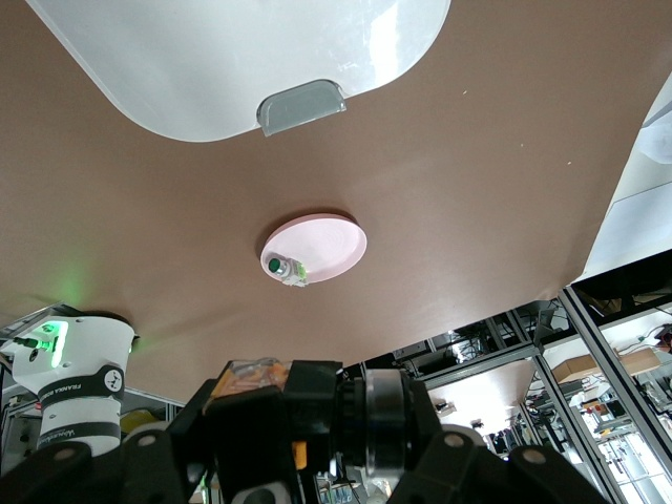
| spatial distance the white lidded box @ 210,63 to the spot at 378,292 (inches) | 27.3 |
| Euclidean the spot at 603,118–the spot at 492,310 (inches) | 25.6 |
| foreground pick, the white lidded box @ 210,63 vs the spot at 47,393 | white lidded box @ 210,63 |
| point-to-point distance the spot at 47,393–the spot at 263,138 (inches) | 21.3 |
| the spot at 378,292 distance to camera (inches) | 35.2 |
